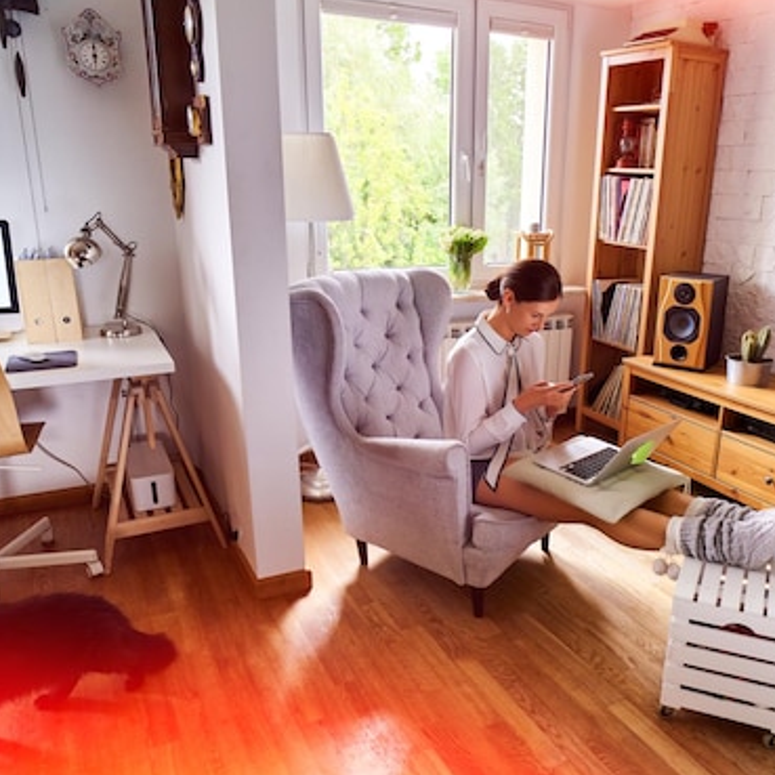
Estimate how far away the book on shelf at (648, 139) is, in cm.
324.6
